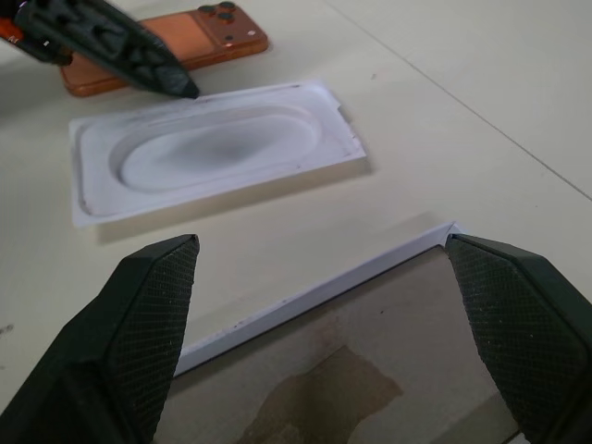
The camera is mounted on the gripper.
What depth does the camera see the copper-orange phone seen at (196, 37) at in centimeters?
28.9

What depth does the camera see point (372, 75) at in centimeters?
28.4

What depth does the camera see point (255, 392) at in centimeters?
13.8

What depth does the camera see point (96, 107) at in centimeters?
23.9

What depth does the camera see point (582, 277) at in centimeters?
17.8

What depth does the camera see point (362, 349) at in centimeters?
15.1

What's the distance to point (167, 252) from the camera position in centimeters?
8.1

